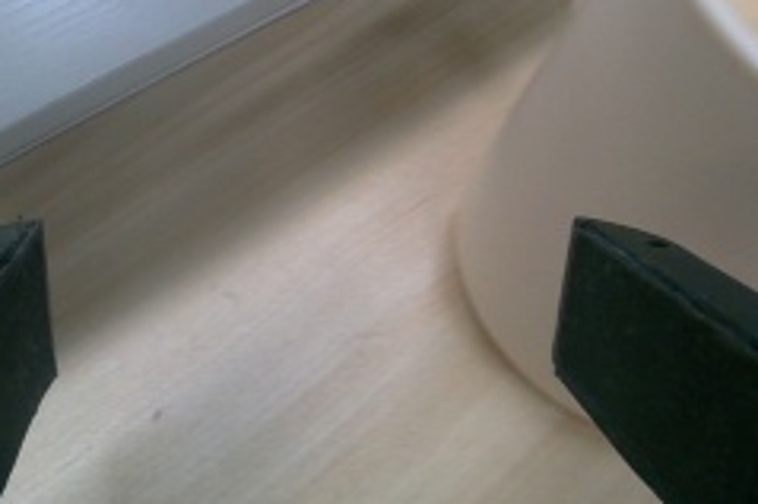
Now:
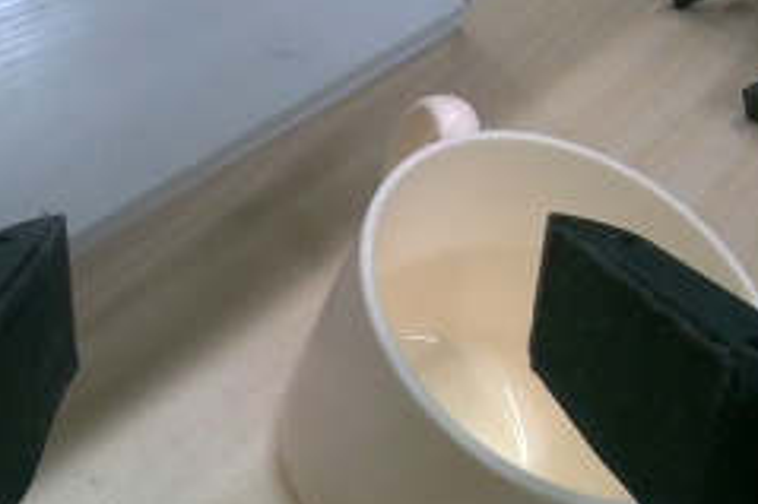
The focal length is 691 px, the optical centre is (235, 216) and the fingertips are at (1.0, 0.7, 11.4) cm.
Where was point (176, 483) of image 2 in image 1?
[328, 303]
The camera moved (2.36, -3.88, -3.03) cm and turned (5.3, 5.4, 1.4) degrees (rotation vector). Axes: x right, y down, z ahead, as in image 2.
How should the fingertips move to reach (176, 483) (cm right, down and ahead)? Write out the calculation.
Same point in image 1: (328, 303)
Lens distortion: small
Without the rotation = (328, 303) rotated by (-5.3, -5.4, -1.4) degrees = (266, 366)
Parallax in y = 366 − 483 = -117 px
Pixels from centre = 366 − 216 = 150 px
Depth = (focal length × move down − pixels from centre × move ahead) ÷ parallax = (691 × (-3.88) − 150 × (-3.03)) ÷ (-117) = (-2681.08 − (-454.5)) ÷ (-117) = -2226.58 ÷ (-117) = 19.0 cm
Right of the camera = (x − centre x) × depth ÷ focal length = (176 − 235) × 19.0 ÷ 691 = -1.6 cm
Down from the camera = (y − centre y) × depth ÷ focal length = (483 − 216) × 19.0 ÷ 691 = 7.3 cm
Offset = (right, down, depth) − fingertips = (-1.6, 7.3, 19.0) − (1.0, 0.7, 11.4) = (-2.6, 6.6, 7.6) cm
Would closing now pinch that exact spot? no
